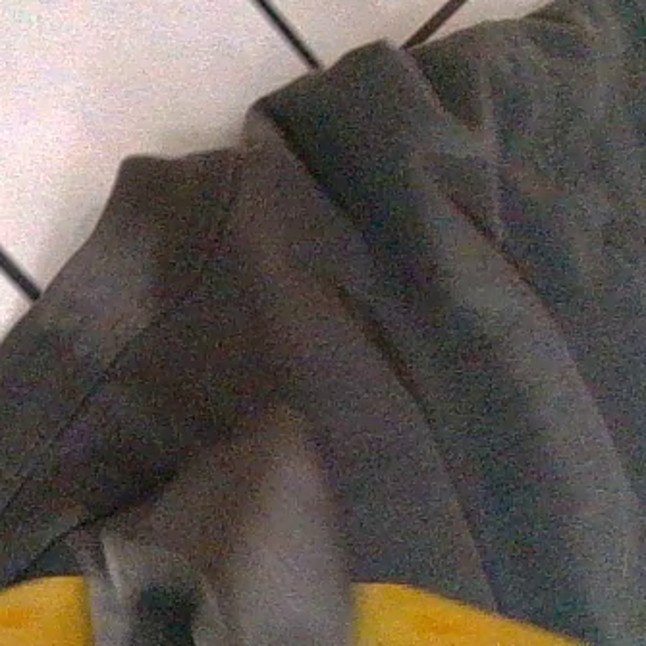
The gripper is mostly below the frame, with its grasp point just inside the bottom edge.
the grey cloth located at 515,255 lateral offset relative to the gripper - Right by 8.7 cm.
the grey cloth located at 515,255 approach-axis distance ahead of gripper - 14.1 cm.
